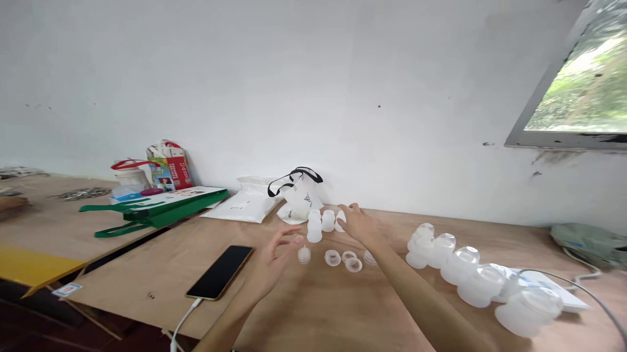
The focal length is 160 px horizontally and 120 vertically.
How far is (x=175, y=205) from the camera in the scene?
0.640 meters

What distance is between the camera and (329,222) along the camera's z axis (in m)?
0.586

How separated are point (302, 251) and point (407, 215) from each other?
54.1cm

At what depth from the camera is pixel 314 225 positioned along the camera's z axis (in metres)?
0.539

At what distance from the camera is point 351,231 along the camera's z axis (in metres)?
0.381

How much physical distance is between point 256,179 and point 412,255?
77.2cm

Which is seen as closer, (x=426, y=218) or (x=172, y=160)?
(x=426, y=218)

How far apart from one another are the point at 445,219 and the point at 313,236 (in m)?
0.600

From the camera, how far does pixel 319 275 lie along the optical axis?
1.364ft

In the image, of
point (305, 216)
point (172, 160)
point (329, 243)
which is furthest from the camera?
point (172, 160)

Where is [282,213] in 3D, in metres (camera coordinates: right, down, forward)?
(-0.144, 0.195, 0.637)

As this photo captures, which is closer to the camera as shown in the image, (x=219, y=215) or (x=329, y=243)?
(x=329, y=243)

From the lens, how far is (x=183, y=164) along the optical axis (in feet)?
2.774

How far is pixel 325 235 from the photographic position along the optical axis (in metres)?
0.575

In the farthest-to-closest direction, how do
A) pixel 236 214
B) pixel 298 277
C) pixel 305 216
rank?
pixel 236 214 > pixel 305 216 > pixel 298 277

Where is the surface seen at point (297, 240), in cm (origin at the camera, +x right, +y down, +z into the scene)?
(-3.7, 15.6, 29.1)

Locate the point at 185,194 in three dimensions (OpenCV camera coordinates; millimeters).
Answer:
(-613, 104, 720)

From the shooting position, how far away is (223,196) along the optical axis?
33.83 inches

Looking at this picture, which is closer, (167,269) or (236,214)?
(167,269)

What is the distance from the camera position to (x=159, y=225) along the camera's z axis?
603 millimetres

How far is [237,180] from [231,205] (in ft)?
0.664

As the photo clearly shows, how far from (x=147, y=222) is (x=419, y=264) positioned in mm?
949

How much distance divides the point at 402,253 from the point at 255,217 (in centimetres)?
54.9
